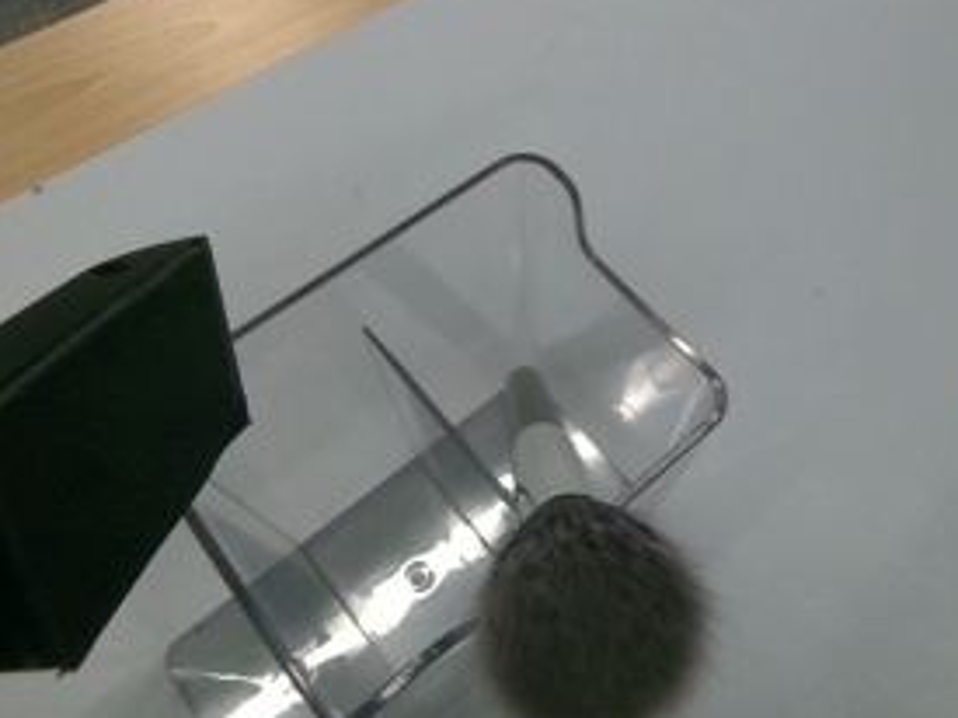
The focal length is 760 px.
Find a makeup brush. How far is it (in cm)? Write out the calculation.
Pixel: (586, 608)
Endpoints: (479, 629), (626, 512)
Size in pixels = √((626 - 479)² + (629 - 512)²) = 188 px
Actual size ≈ 2.0 cm
Distance from the camera = focal length · actual size / size in pixels = 760 · 2.0 / 188 = 8.1 cm
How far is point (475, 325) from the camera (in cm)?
17.9
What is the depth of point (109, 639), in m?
0.20
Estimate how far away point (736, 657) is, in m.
0.20
